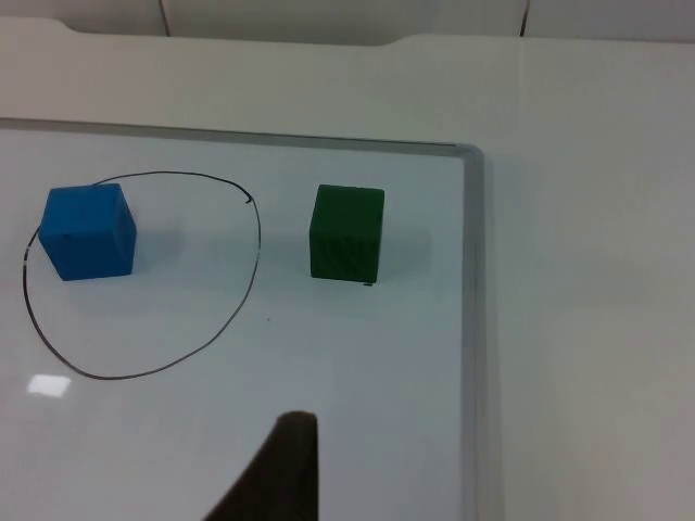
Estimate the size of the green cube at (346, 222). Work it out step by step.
Actual span ≈ 6.7 cm
Endpoints: (341, 279), (350, 187)
Apparent span = √((350 - 341)² + (279 - 187)²) = 92 px
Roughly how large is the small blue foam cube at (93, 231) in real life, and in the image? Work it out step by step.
Actual span ≈ 7.1 cm
Endpoints: (38, 236), (134, 228)
Apparent span = √((134 - 38)² + (236 - 228)²) = 96 px
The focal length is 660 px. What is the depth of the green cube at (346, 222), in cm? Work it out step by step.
Depth = focal length · actual span / apparent span = 660 · 6.7 / 92 = 48.1 cm
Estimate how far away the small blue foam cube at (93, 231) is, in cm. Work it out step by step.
Depth = focal length · actual span / apparent span = 660 · 7.1 / 96 = 48.8 cm
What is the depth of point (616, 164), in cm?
57.4
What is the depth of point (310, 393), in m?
0.425
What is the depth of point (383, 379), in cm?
43.1
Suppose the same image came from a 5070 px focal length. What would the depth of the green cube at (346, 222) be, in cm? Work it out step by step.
Depth = focal length · actual span / apparent span = 5070 · 6.7 / 92 = 369.2 cm
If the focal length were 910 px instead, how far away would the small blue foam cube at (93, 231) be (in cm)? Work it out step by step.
Depth = focal length · actual span / apparent span = 910 · 7.1 / 96 = 67.3 cm
